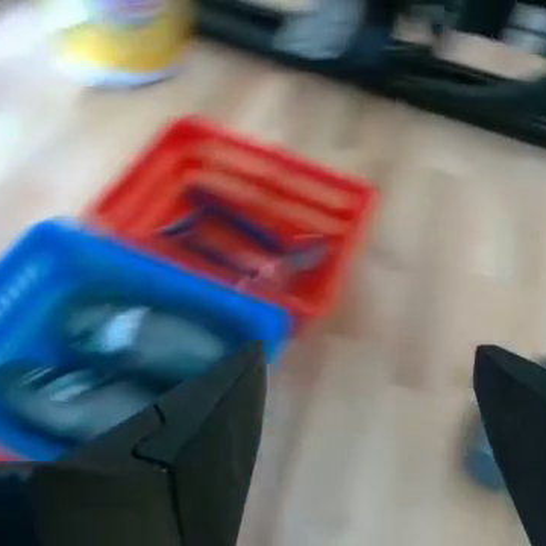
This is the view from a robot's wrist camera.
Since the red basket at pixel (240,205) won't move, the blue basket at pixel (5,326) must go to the right in the image to meet it.
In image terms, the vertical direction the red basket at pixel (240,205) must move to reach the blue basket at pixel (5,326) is down.
